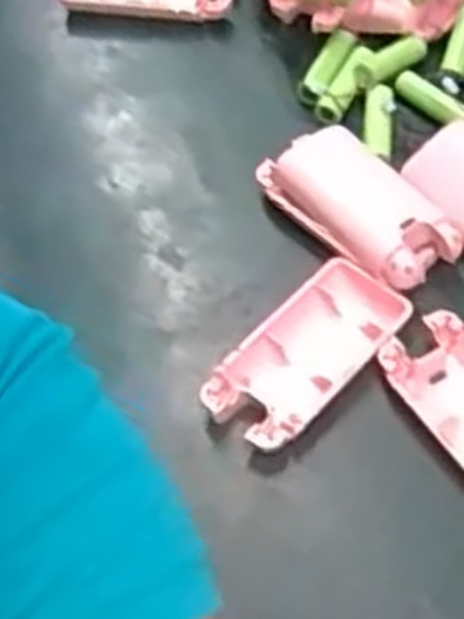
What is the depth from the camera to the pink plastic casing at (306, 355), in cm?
48.1
